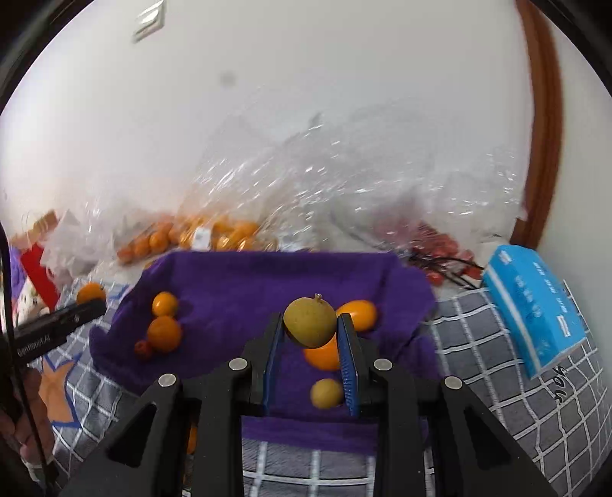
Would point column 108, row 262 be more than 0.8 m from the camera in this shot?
No.
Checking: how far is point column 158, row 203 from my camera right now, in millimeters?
453 mm.
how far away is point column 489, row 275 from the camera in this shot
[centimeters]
23.5 cm.
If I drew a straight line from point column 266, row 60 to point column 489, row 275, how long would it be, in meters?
0.463 m.
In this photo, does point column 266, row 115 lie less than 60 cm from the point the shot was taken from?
Yes.
